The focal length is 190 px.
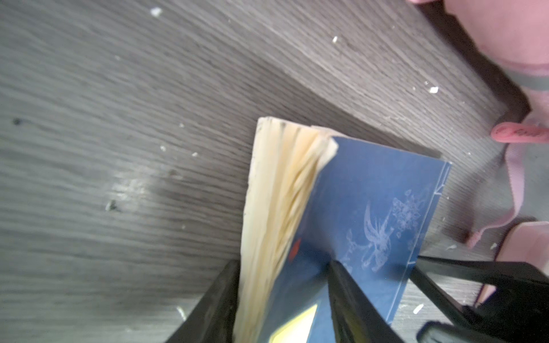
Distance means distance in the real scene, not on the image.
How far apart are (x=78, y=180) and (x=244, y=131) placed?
0.190 ft

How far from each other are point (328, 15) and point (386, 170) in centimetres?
7.1

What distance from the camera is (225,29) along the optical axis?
67mm

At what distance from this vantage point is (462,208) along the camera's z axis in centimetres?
15.1

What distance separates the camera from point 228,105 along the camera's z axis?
0.242 ft

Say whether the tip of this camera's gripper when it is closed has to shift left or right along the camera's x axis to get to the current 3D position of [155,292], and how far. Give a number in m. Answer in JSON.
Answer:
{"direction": "left", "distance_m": 0.054}

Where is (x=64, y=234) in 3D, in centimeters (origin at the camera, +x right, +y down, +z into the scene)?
(-7.5, 2.2, 6.7)

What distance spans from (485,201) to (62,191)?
0.26 meters

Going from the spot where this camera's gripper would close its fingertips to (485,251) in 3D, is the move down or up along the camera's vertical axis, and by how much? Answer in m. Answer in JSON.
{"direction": "down", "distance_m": 0.029}

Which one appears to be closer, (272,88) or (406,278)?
(272,88)

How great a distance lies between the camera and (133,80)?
6.2cm

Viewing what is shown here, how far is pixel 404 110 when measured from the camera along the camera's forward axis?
0.341 ft

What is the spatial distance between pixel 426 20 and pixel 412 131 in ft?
0.17

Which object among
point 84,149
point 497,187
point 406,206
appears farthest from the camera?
point 497,187

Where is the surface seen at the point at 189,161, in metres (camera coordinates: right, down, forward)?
(-0.035, -0.001, 0.074)

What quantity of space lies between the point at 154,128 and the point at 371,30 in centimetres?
9.8

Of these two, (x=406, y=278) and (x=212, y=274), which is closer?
(x=212, y=274)

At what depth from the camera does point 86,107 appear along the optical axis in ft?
0.20

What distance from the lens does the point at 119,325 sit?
8.1 centimetres

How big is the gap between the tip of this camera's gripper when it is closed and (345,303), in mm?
34

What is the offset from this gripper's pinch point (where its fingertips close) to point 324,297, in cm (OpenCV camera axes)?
(2.3, 1.1, 0.3)

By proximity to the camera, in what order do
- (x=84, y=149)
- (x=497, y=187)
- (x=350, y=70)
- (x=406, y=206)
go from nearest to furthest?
1. (x=84, y=149)
2. (x=350, y=70)
3. (x=406, y=206)
4. (x=497, y=187)

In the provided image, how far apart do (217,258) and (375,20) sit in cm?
12.4

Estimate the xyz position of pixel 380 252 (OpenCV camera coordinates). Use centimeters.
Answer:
(5.8, 4.8, 11.3)

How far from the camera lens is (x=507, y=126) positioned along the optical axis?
0.448ft

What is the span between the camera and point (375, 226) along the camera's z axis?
10.5cm
